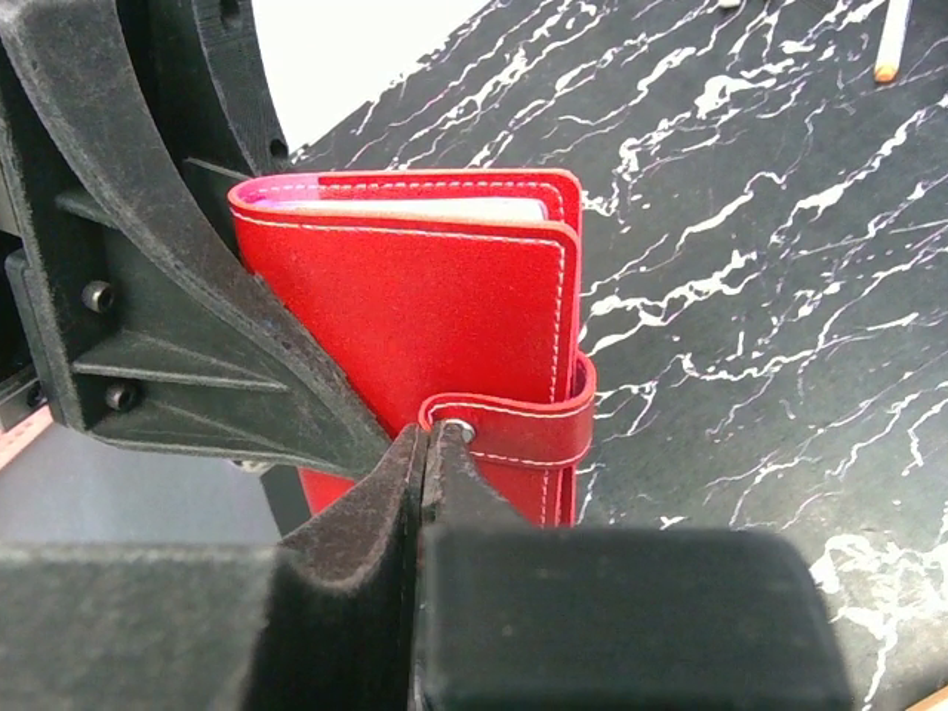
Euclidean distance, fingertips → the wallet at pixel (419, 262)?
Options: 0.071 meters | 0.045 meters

0.045 meters

